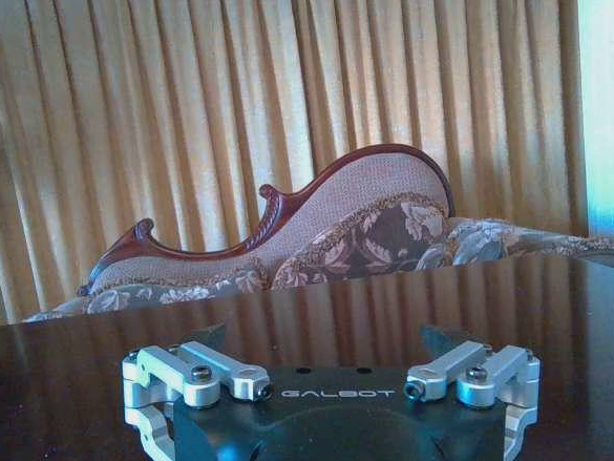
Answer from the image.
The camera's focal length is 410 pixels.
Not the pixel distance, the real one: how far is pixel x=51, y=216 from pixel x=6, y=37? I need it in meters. 0.978 m.
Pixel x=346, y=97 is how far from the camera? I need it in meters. 2.329 m.
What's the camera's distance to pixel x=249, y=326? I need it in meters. 0.498 m.
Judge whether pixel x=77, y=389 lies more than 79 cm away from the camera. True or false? False.
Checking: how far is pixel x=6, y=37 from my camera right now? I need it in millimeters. 2183 mm.
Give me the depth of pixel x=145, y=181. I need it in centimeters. 227.9 cm.
